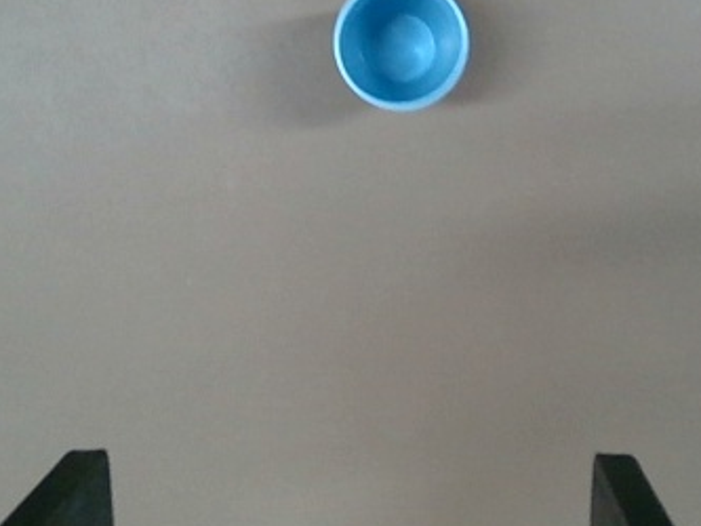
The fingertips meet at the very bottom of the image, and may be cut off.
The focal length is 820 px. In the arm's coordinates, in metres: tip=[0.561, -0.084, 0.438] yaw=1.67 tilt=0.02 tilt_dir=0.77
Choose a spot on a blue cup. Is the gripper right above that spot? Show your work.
Blue cup: at (403, 36)
Where the gripper would land: (380, 217)
Error right in the picture: about 0.019 m
Error up in the picture: about 0.127 m
Picture right, in the arm's axes = (cos(yaw), sin(yaw)) = (cos(1.67), sin(1.67)) = (-0.099, 0.995)
Picture up, in the arm's axes = (-sin(yaw), cos(yaw)) = (-0.995, -0.099)
Move = error right * picture right + error up * picture up = 0.019 * (-0.099, 0.995) + 0.127 * (-0.995, -0.099) = (-0.128, 0.006) m
Target = tip + move = (0.561, -0.084) + (-0.128, 0.006) = (0.433, -0.078) m
Length of the move = sqrt((-0.128)^2 + 0.006^2) = 0.128 m
Lined up (within 0.02 m)? 0.128 >= 0.02, so no
